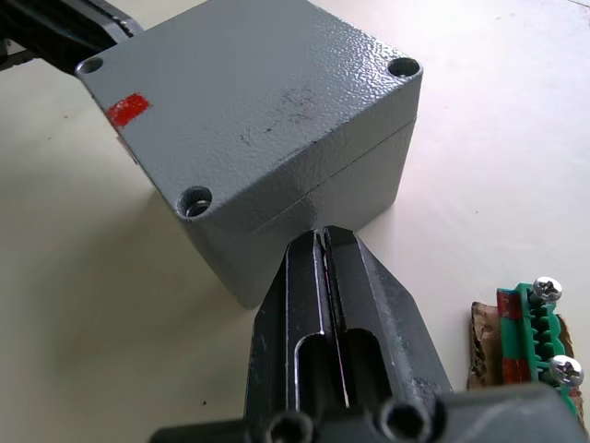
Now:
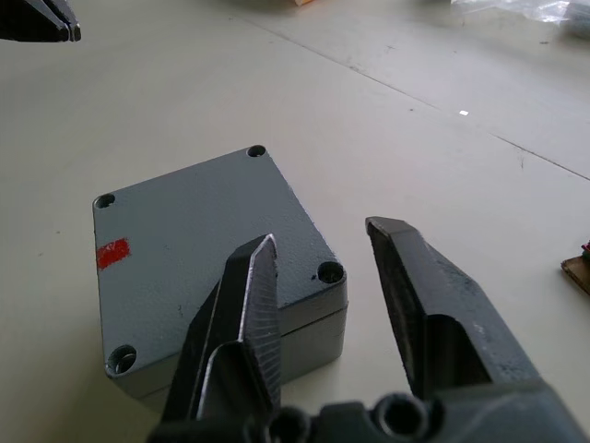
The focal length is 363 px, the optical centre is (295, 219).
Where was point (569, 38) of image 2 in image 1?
out of view
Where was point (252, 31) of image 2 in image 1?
out of view
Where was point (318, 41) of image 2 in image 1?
out of view
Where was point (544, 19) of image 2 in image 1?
out of view
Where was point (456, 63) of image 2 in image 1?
out of view
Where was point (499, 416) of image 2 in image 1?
on the gripper
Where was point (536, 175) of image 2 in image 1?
out of view
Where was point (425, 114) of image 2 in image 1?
out of view
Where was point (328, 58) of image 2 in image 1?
out of view
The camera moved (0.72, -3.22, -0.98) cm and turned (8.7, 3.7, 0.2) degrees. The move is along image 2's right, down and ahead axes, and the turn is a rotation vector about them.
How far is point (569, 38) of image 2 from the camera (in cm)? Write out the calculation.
Match in image 1: out of view, so can't triangulate
Depth by eye ≈ 31.6 cm
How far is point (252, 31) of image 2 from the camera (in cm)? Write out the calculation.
Match in image 1: out of view, so can't triangulate
Depth by eye ≈ 34.2 cm
